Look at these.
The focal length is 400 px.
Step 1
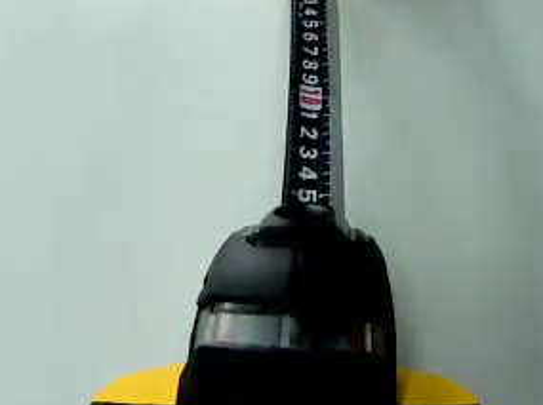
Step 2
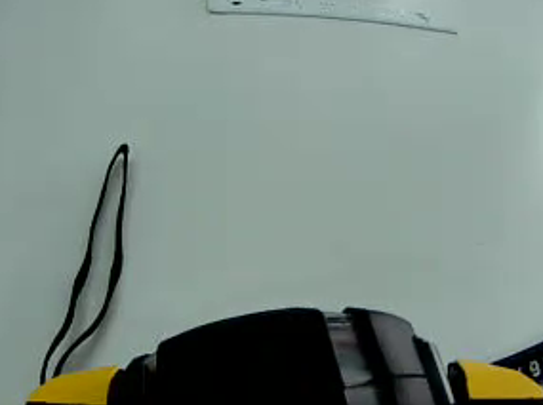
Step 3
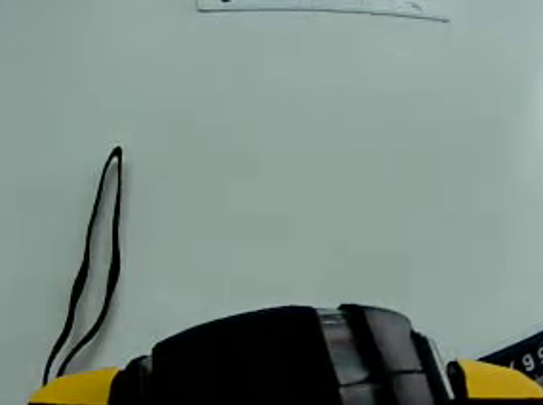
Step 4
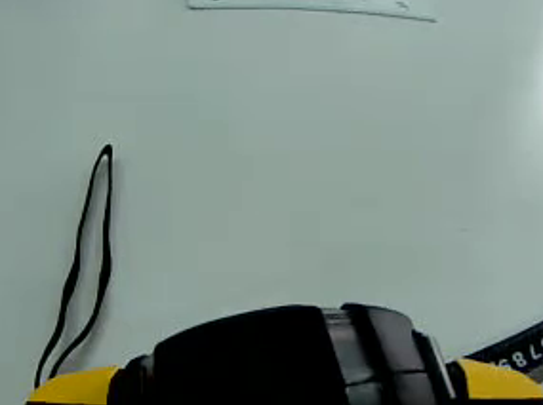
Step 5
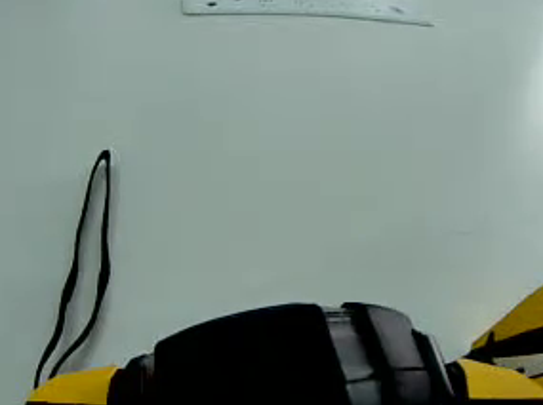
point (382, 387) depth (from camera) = 0.070 m.
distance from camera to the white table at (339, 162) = 0.235 m.
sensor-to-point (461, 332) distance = 0.164 m.
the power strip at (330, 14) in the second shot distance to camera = 0.399 m.
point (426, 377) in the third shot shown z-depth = 0.074 m.
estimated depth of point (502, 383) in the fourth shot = 0.085 m.
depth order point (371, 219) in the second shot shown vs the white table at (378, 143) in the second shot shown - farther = The white table at (378, 143) in the second shot shown.
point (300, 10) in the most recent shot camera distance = 0.402 m.
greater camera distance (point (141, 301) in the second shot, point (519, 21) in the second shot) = Point (519, 21) in the second shot.
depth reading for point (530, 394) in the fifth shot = 0.078 m.
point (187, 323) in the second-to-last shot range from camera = 0.157 m.
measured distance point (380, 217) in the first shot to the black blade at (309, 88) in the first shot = 0.068 m.
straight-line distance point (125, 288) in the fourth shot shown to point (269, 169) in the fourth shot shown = 0.101 m.
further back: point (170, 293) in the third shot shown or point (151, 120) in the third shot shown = Point (151, 120) in the third shot shown.
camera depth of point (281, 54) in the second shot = 0.322 m.
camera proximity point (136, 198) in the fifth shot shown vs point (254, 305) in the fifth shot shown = Point (254, 305) in the fifth shot shown.
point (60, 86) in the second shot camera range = 0.265 m.
